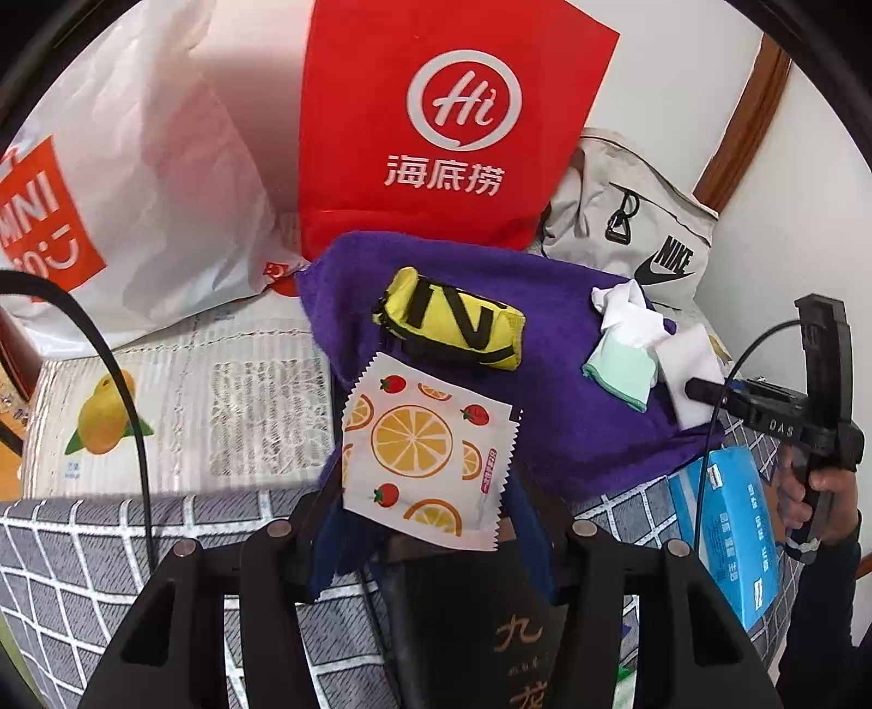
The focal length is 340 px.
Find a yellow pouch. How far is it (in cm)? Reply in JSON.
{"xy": [453, 322], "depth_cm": 22.9}
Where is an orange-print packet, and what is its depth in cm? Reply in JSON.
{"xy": [420, 453], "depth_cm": 10.4}
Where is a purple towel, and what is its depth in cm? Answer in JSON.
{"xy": [556, 415], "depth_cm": 22.8}
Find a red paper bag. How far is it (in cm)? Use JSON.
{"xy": [436, 137], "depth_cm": 19.8}
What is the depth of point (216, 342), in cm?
20.2
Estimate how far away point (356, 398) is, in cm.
11.7
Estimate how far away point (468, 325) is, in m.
0.229
